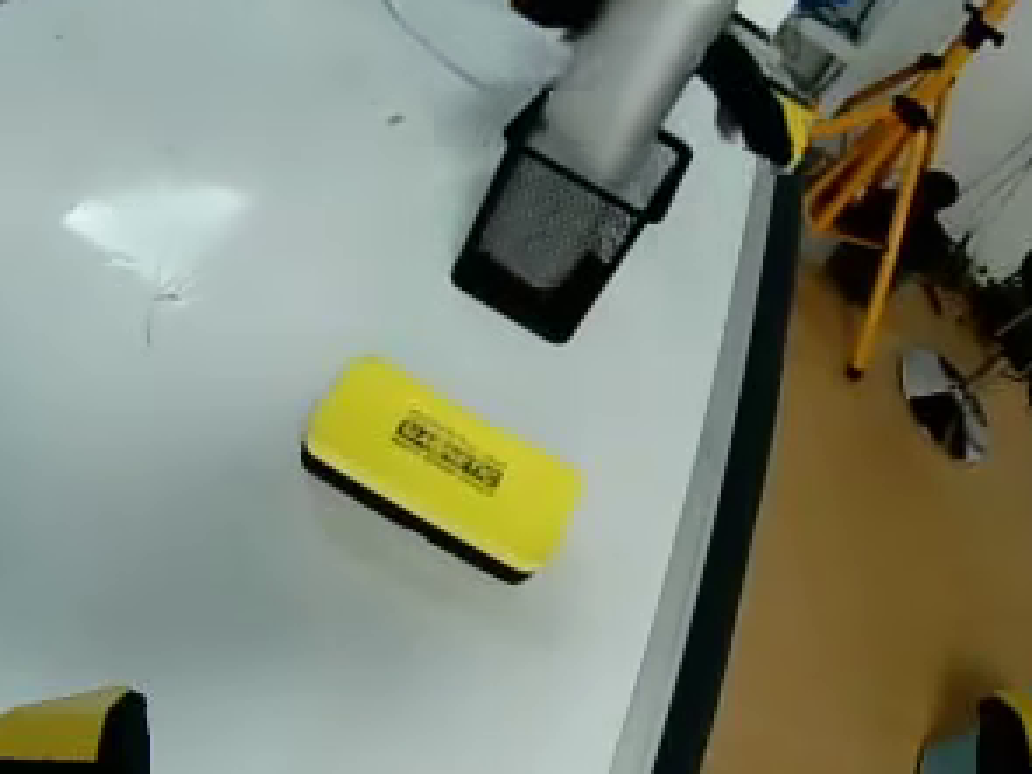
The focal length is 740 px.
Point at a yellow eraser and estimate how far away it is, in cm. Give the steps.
Location: (393, 443)
Endpoints: (323, 403), (560, 538)
Span in pixels = √((560 - 323)² + (538 - 403)²) = 273 px
Physical span ≈ 10.8 cm
Distance from the camera = focal length · physical span / span in pixels = 740 · 10.8 / 273 = 29.3 cm
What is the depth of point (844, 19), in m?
1.816
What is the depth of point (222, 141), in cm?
37.0
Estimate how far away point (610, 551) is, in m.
0.325
